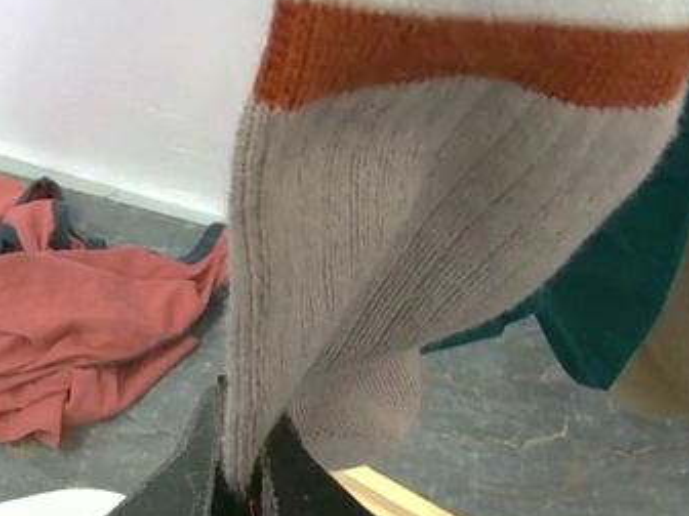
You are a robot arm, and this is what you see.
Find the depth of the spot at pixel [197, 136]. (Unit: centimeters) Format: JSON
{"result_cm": 71.0}
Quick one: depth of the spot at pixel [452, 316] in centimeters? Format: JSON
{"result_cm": 14.4}
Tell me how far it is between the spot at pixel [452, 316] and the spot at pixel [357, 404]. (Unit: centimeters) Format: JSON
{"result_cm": 3.0}
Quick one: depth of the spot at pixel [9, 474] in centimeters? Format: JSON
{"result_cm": 53.5}
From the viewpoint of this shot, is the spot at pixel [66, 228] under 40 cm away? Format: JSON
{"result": false}
